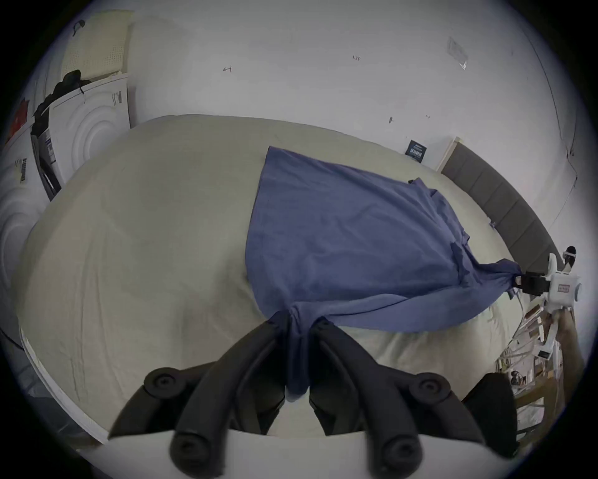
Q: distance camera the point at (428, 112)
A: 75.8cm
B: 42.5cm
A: A
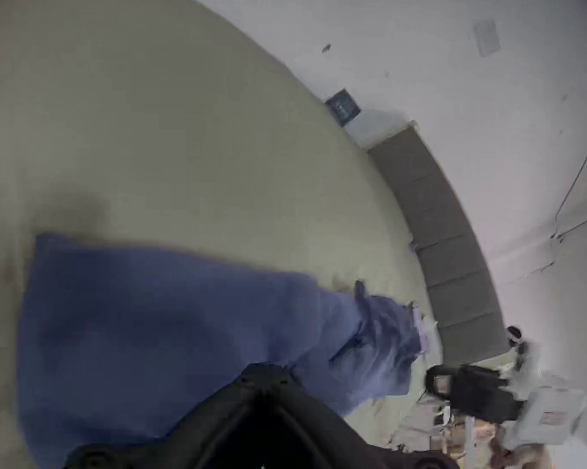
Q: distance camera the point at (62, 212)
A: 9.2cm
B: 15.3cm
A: A
